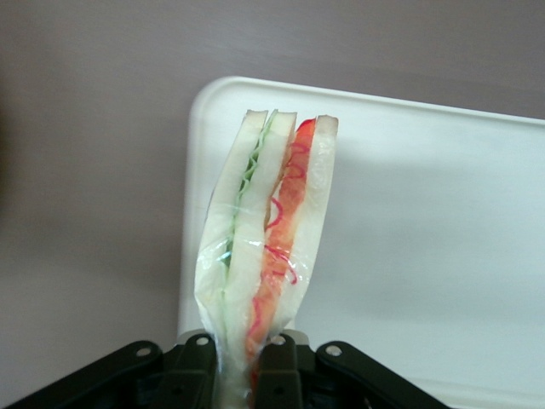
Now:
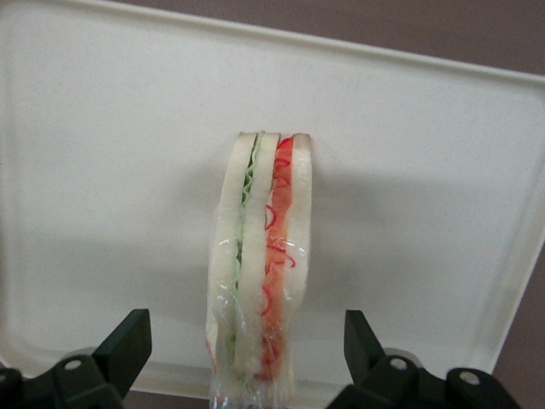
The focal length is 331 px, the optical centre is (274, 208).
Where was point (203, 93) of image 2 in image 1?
[370, 152]
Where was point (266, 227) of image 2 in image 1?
moved
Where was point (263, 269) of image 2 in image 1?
moved
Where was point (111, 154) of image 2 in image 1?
hidden
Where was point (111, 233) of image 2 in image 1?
hidden
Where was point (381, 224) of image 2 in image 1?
[506, 254]
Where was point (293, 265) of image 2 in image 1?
moved
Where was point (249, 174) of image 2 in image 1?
moved
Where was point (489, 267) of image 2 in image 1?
out of view
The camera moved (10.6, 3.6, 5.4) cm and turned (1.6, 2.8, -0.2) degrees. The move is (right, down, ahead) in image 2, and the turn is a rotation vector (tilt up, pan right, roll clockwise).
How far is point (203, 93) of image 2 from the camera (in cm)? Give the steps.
Match in image 1: (370, 152)
Lens distortion: small
Without the rotation = (370, 152) rotated by (-1.6, -2.8, 0.2) degrees = (353, 162)
Disparity in x = 353 - 203 = 150 px
Pixels from centre = 353 - 274 = 79 px
Depth = (focal length * move right - pixels from centre * move ahead) / disparity = (331 * 10.6 - 79 * 5.4) / 150 = (3508.6 - 426.6) / 150 = 3082 / 150 = 20.5 cm
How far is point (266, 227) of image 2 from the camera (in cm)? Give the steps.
Match in image 1: it moved, so can't triangulate
Depth: about 15.4 cm
